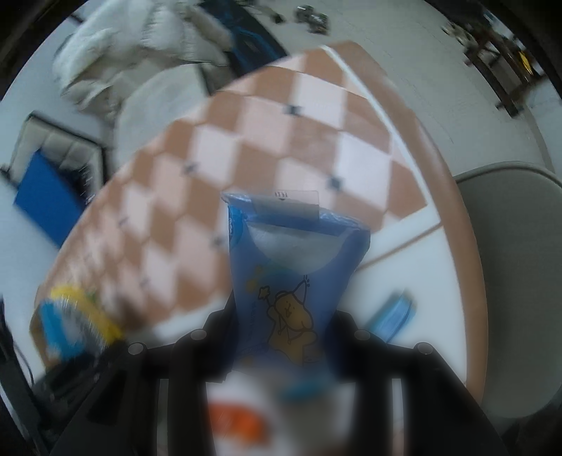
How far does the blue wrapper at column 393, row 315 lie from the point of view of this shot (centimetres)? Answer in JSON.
{"estimate_cm": 15.4}

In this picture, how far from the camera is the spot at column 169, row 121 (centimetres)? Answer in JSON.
{"estimate_cm": 51.1}

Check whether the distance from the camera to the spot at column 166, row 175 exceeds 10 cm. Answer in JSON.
{"estimate": true}

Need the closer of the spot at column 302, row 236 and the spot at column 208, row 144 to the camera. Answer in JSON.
{"estimate": "spot at column 302, row 236"}

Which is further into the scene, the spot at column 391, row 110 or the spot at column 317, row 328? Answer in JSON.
{"estimate": "spot at column 391, row 110"}

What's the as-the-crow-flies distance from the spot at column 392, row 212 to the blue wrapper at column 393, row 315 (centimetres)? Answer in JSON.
{"estimate_cm": 8.5}

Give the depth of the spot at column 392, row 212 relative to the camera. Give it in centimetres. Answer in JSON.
{"estimate_cm": 15.4}

